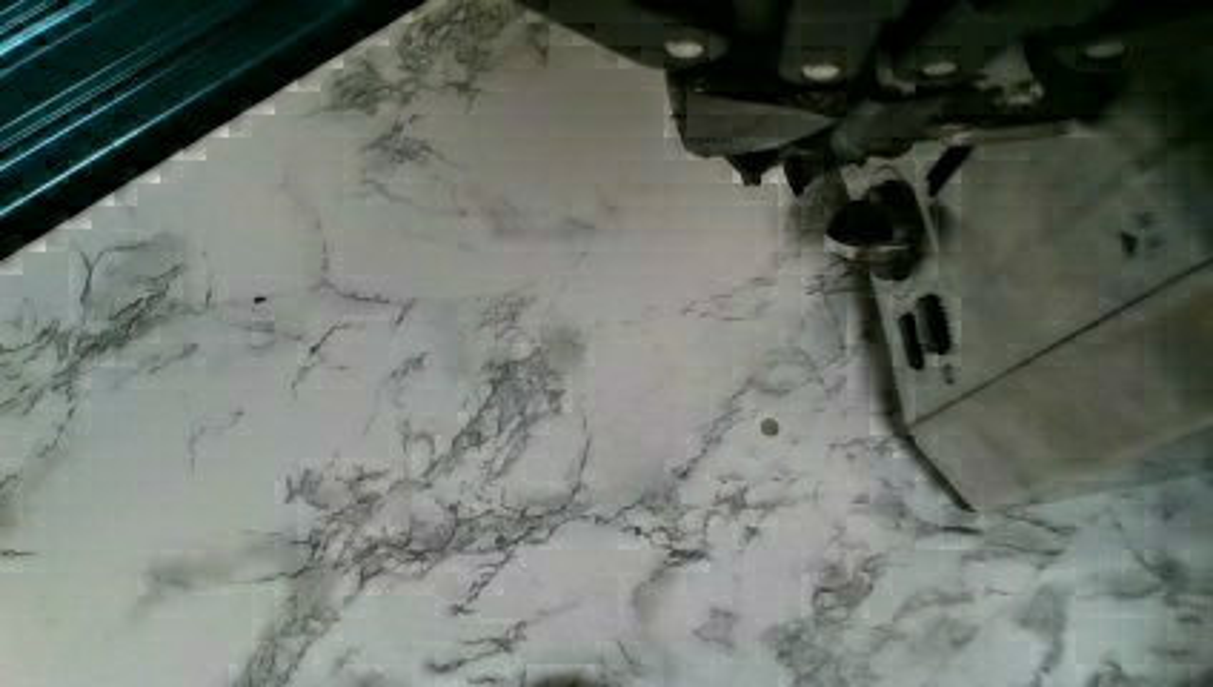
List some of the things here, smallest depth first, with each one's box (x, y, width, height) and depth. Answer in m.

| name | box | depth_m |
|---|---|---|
| gray metal device | [873, 57, 340, 453] | 0.185 |
| teal ribbed plastic panel | [0, 0, 421, 258] | 0.319 |

